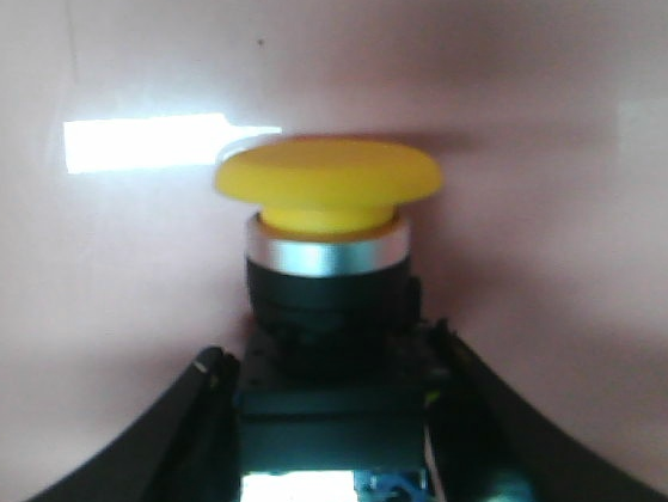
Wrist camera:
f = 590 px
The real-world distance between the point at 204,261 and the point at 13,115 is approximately 51mm.
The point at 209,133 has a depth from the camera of 126mm.
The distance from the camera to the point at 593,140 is 128mm.
